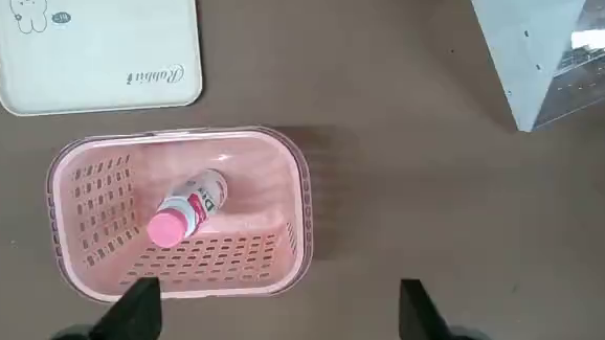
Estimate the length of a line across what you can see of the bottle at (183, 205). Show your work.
True span ~ 5.3 cm
Opposite edges: (171, 192), (201, 223)
Span in the image = sqrt((201 - 171)**2 + (223 - 192)**2) = 43 px
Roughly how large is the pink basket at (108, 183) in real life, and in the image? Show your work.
True span ~ 29.7 cm
Opposite edges: (51, 219), (311, 208)
Span in the image = sqrt((311 - 51)**2 + (219 - 208)**2) = 260 px
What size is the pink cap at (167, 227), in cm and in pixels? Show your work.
True span ~ 4.2 cm
Opposite edges: (153, 242), (182, 213)
Span in the image = sqrt((182 - 153)**2 + (242 - 213)**2) = 41 px
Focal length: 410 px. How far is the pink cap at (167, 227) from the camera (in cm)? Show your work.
Depth = focal length * true span / span in the image = 410 * 4.2 / 41 = 42.0 cm
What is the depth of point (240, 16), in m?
0.60
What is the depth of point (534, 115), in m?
0.56
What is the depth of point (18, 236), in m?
0.64
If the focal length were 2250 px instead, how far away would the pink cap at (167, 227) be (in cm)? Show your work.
Depth = focal length * true span / span in the image = 2250 * 4.2 / 41 = 230.5 cm
